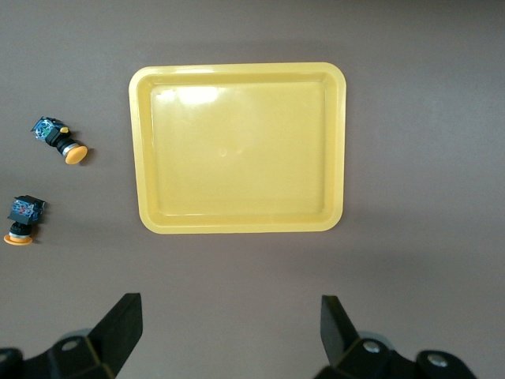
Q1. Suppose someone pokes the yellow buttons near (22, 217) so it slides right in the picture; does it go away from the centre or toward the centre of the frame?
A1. Toward the centre.

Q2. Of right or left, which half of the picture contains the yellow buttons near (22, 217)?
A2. Left.

